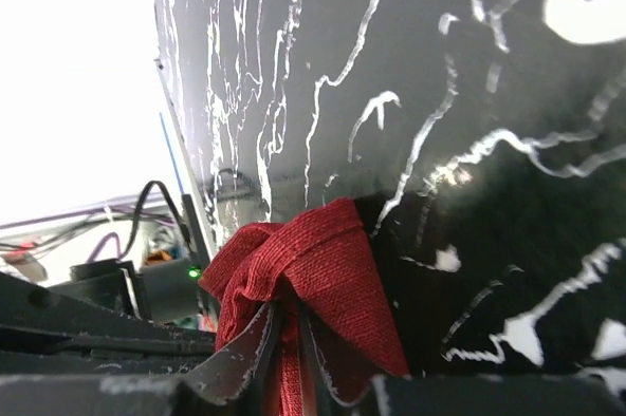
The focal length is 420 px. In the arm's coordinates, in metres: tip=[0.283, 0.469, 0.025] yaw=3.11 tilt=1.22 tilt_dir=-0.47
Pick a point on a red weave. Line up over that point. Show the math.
Red weave: at (319, 252)
Going straight down, the gripper lands at: (323, 292)
Offset right in the picture ≈ 0.034 m
Offset up in the picture ≈ 0.036 m
Picture right, in the arm's axes = (cos(yaw), sin(yaw)) = (cos(3.11), sin(3.11)) = (-1.000, 0.032)
Picture up, in the arm's axes = (-sin(yaw), cos(yaw)) = (-0.032, -1.000)
Move = offset right × picture right + offset up × picture up = 0.034 × (-1.000, 0.032) + 0.036 × (-0.032, -1.000) = (-0.035, -0.035) m
New position = tip + move = (0.283, 0.469) + (-0.035, -0.035) = (0.248, 0.434) m
Distance to move = √((-0.035)² + (-0.035)²) = 0.049 m
Already lined up (within 0.02 m)? 0.049 ≥ 0.02, so no
